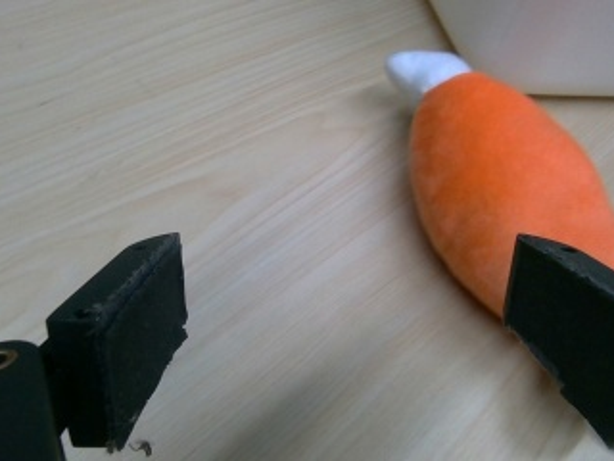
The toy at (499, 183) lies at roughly 15.4cm from the camera.
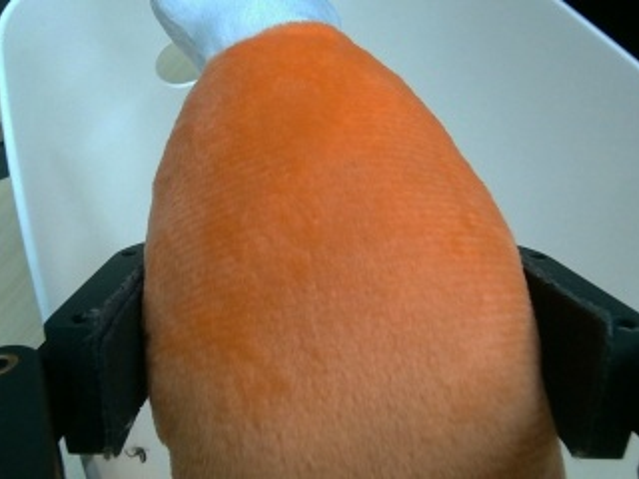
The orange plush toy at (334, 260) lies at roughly 6.4cm from the camera.
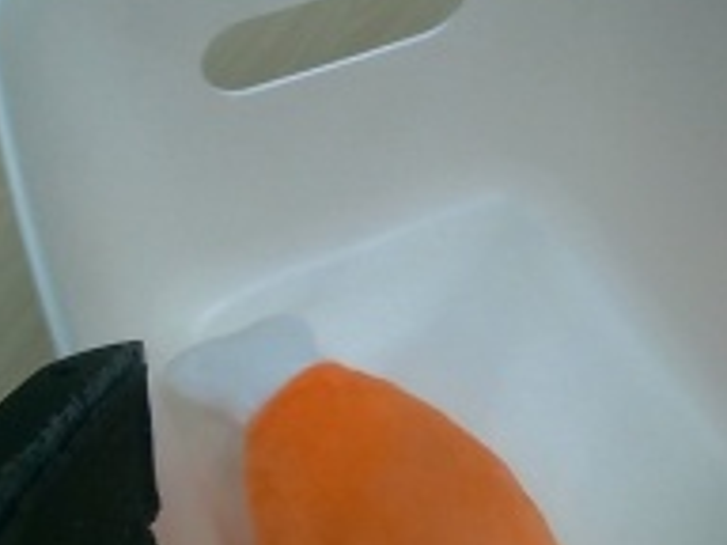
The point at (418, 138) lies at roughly 29.5cm from the camera.
